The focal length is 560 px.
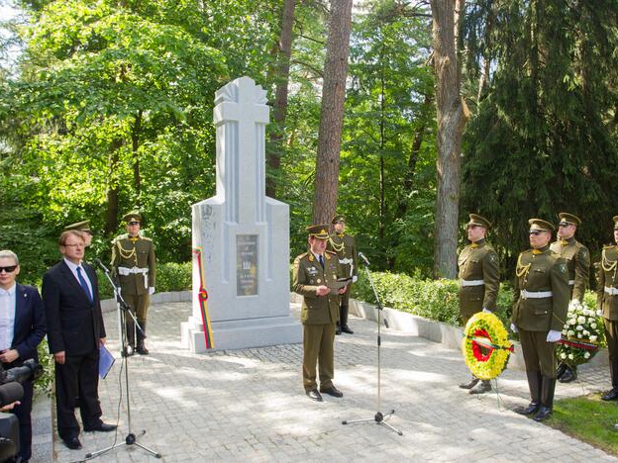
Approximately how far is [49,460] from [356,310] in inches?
311

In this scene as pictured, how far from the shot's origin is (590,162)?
14460 millimetres

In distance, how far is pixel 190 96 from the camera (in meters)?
14.6

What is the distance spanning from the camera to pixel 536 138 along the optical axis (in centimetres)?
1435

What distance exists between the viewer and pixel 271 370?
24.7ft

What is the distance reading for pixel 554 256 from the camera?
560cm

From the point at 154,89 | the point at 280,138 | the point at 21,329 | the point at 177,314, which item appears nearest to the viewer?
the point at 21,329

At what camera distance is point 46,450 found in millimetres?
4715

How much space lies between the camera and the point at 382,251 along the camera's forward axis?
19546 mm

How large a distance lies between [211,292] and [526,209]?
30.1 feet

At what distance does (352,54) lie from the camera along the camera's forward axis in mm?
18216

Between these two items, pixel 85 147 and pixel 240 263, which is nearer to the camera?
pixel 240 263

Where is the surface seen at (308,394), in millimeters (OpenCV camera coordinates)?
(-3, 1828, 6310)

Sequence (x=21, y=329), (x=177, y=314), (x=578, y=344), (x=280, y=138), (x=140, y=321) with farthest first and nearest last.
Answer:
1. (x=280, y=138)
2. (x=177, y=314)
3. (x=140, y=321)
4. (x=578, y=344)
5. (x=21, y=329)

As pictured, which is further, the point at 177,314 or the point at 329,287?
the point at 177,314

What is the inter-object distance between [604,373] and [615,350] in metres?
1.16

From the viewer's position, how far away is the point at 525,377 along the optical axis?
6939mm

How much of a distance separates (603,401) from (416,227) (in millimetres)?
11568

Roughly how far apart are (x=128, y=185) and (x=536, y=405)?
1459cm

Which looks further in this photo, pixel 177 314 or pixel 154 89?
pixel 154 89

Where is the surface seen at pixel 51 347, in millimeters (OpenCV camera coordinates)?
(-2165, 979, 4845)

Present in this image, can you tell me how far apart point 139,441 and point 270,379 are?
2251mm

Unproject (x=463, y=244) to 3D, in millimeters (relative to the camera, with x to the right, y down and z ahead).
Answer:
(4681, 403, 16727)
